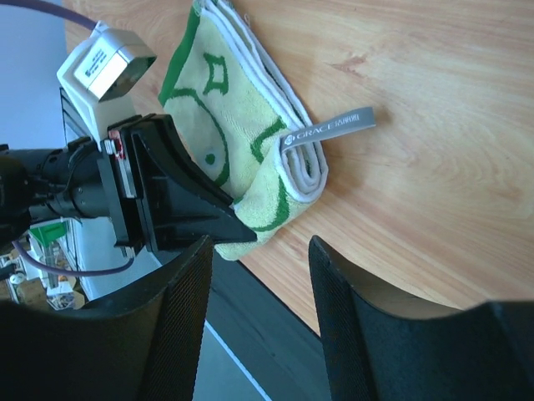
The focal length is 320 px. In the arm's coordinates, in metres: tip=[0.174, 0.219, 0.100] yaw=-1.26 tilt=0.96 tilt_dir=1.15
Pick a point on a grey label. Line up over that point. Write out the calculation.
Grey label: at (360, 119)
Spot straight below the gripper: (364, 203)
Gap right in the image ≈ 0.005 m
Gap up in the image ≈ 0.054 m
Image right, in the arm's axes = (cos(yaw), sin(yaw)) = (cos(-1.26), sin(-1.26)) = (0.306, -0.952)
Image up, in the arm's axes = (-sin(yaw), cos(yaw)) = (0.952, 0.306)
Move = gap right × image right + gap up × image up = 0.005 × (0.306, -0.952) + 0.054 × (0.952, 0.306) = (0.053, 0.012) m
New position = tip + move = (0.174, 0.219) + (0.053, 0.012) = (0.227, 0.231) m
Length of the move = √(0.053² + 0.012²) = 0.054 m
Lined up before the move (within 0.02 m)? 0.054 ≥ 0.02, so no
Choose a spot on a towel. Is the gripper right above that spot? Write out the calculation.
Towel: at (232, 104)
Spot straight below the gripper: (364, 203)
Gap right in the image ≈ -0.111 m
Gap up in the image ≈ 0.061 m
Image right, in the arm's axes = (cos(yaw), sin(yaw)) = (cos(-1.26), sin(-1.26)) = (0.306, -0.952)
Image up, in the arm's axes = (-sin(yaw), cos(yaw)) = (0.952, 0.306)
Move = gap right × image right + gap up × image up = -0.111 × (0.306, -0.952) + 0.061 × (0.952, 0.306) = (0.024, 0.124) m
New position = tip + move = (0.174, 0.219) + (0.024, 0.124) = (0.198, 0.343) m
Length of the move = √(0.024² + 0.124²) = 0.126 m
Lined up (within 0.02 m)? 0.126 ≥ 0.02, so no
